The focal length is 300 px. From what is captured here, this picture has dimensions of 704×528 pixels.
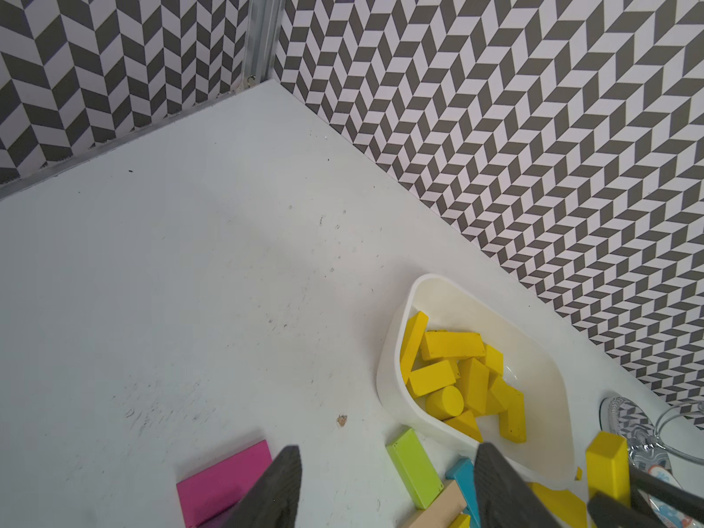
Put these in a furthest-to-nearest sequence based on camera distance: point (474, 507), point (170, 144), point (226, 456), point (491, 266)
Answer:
1. point (491, 266)
2. point (170, 144)
3. point (474, 507)
4. point (226, 456)

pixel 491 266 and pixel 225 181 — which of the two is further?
pixel 491 266

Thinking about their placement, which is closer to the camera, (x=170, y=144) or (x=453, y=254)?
(x=170, y=144)

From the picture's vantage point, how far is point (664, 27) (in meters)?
0.314

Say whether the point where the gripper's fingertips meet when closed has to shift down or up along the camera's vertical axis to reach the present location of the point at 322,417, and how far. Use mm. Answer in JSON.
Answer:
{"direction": "down", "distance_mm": 82}

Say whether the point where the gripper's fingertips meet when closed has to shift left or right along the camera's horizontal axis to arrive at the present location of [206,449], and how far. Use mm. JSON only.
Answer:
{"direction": "left", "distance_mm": 119}

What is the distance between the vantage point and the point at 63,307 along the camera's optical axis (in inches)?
9.49

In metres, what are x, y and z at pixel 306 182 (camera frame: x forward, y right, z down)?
(0.430, -0.061, -0.105)

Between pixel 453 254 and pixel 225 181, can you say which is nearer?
pixel 225 181

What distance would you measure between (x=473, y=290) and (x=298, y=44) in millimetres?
455

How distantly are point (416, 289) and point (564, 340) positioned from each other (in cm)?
39.2

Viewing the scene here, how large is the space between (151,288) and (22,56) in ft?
0.641

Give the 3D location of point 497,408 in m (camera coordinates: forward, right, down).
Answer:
(0.345, 0.180, 0.166)

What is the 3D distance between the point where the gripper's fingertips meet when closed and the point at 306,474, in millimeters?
198

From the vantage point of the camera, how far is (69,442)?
0.670 feet

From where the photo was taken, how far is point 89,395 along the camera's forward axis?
0.721 ft

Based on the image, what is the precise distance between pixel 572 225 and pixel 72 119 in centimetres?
65.9

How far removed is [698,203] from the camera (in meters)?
0.384

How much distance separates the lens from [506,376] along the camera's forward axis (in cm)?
41.2

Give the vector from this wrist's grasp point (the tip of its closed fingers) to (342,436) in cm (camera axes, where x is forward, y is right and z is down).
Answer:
(18.4, -1.4, 10.0)

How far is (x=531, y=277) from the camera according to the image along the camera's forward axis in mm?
552

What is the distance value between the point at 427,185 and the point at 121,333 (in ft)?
1.523

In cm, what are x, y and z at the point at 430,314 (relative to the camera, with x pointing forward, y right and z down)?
(39.9, 11.0, 6.7)

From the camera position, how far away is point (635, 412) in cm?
47.7

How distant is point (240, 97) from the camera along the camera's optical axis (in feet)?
1.470

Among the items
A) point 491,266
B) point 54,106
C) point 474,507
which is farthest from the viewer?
point 491,266

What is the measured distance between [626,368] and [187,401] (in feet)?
2.629
